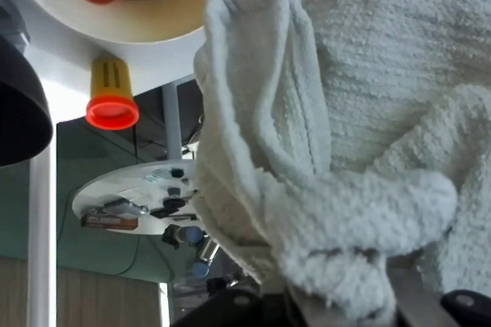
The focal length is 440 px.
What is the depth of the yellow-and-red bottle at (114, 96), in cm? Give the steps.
Physical size ~ 7.0 cm
Opposite edges: (110, 130), (119, 58)
Size in the image = sqrt((119 - 110)**2 + (130 - 58)**2) = 73 px
Distance = focal length * physical size / size in the image = 440 * 7.0 / 73 = 42.2 cm
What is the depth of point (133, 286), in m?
3.500
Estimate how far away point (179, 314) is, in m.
3.856
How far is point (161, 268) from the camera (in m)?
3.572
